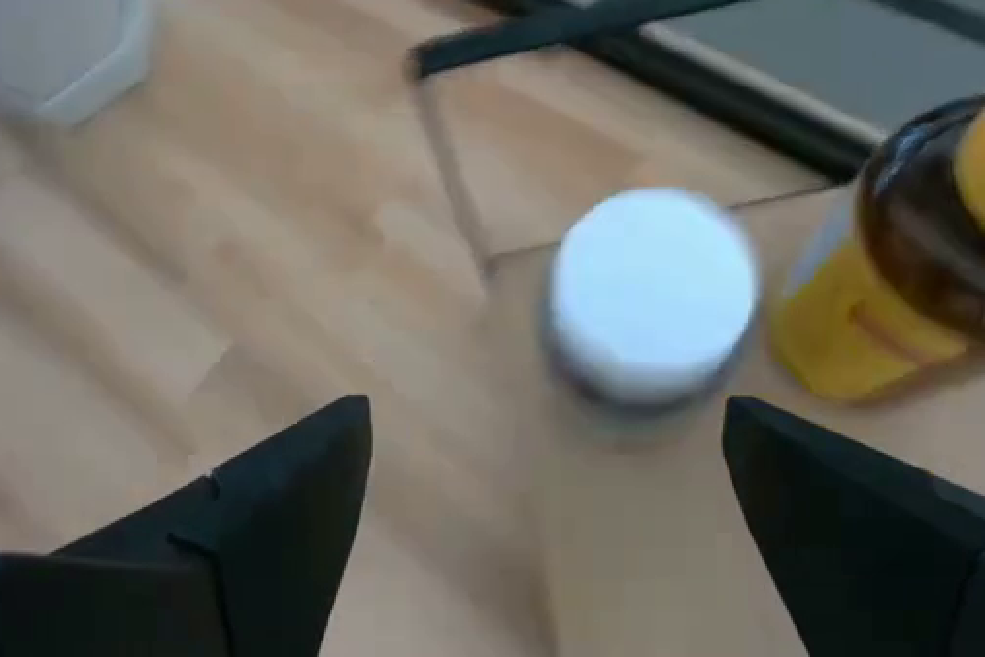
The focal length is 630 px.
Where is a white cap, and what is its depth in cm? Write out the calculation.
Location: (651, 294)
Edge pixels: (589, 383), (710, 202)
Apparent size = sqrt((710 - 589)**2 + (383 - 202)**2) = 218 px
Physical size ~ 5.6 cm
Distance from the camera = focal length * physical size / apparent size = 630 * 5.6 / 218 = 16.2 cm
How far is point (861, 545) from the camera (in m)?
0.073
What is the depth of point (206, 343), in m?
0.345
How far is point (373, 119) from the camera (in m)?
0.379
